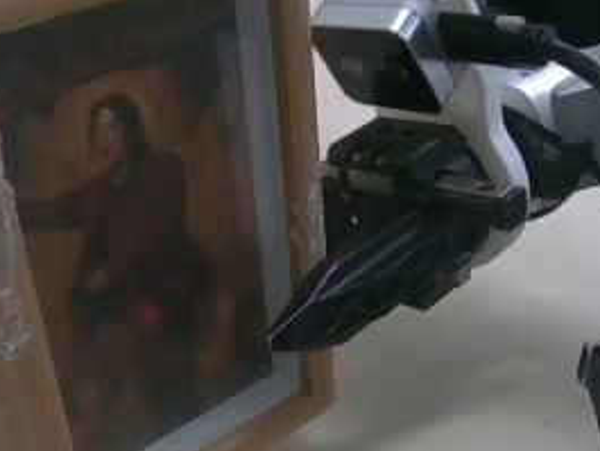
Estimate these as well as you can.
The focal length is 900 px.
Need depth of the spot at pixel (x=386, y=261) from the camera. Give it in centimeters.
28.1

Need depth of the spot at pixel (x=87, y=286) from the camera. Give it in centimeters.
23.0

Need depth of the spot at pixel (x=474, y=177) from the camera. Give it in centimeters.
29.9

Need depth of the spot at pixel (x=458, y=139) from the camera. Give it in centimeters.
30.2

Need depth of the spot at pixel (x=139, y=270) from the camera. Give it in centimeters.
24.3

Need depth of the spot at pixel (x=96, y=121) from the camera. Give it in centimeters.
22.0

